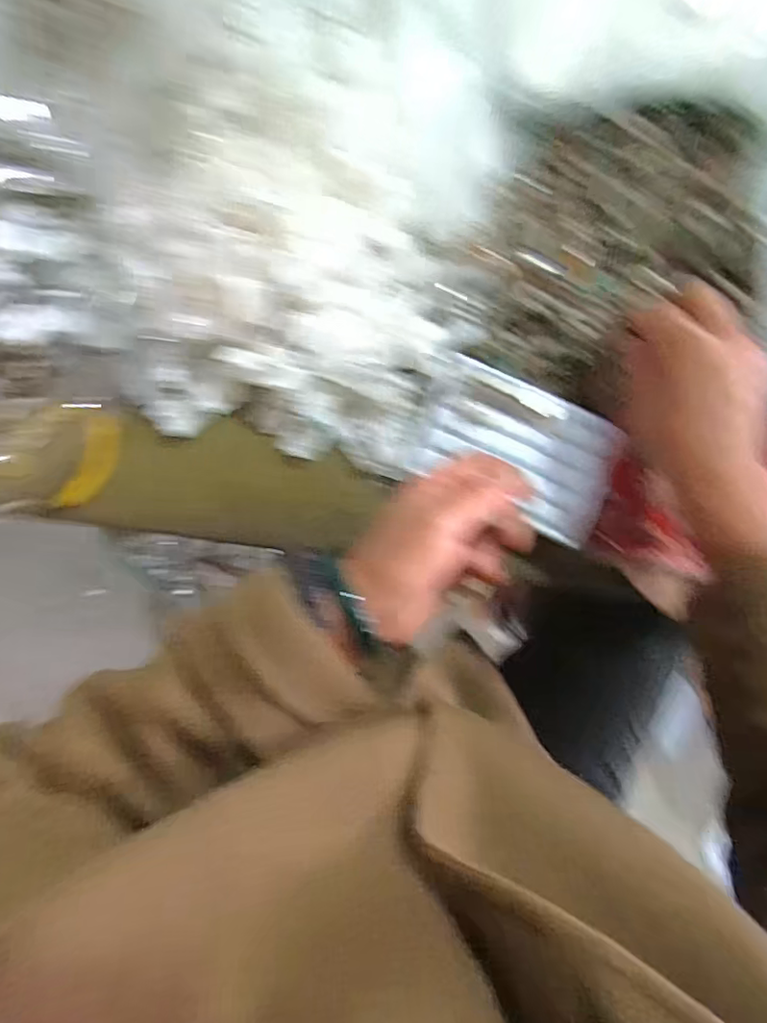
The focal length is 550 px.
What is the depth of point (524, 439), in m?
0.390
